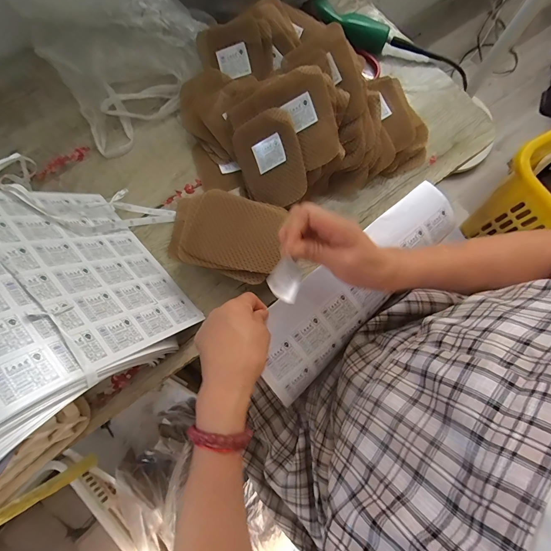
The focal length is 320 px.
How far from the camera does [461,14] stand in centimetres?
127.0

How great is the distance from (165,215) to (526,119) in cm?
139.3

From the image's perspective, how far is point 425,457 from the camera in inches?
8.18

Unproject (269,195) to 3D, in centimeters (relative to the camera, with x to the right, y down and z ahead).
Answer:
(-0.9, -11.5, 46.2)

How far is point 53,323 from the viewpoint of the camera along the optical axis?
11.90 inches

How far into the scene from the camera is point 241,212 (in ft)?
1.385

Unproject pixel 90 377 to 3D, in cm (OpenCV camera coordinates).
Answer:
(-16.6, 9.2, 29.2)

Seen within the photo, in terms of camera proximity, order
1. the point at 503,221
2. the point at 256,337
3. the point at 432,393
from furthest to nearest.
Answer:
the point at 503,221 > the point at 256,337 > the point at 432,393

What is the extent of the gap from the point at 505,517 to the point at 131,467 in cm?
73.5

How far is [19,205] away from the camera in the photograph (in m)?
0.380

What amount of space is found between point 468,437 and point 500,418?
0.070ft

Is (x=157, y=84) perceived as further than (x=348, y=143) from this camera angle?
Yes

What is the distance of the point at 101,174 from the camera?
510mm

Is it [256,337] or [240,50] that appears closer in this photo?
[256,337]

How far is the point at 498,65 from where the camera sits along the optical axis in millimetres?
1198

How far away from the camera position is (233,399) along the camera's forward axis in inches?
11.09

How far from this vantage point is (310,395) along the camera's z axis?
0.430m

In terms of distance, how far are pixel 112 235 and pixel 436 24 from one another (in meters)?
1.498

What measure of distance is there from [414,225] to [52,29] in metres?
0.611

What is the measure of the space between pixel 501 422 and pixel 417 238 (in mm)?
275

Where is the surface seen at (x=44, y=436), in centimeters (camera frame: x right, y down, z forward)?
(-24.7, 17.3, 34.8)

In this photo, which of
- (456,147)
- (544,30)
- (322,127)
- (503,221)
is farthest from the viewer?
(544,30)
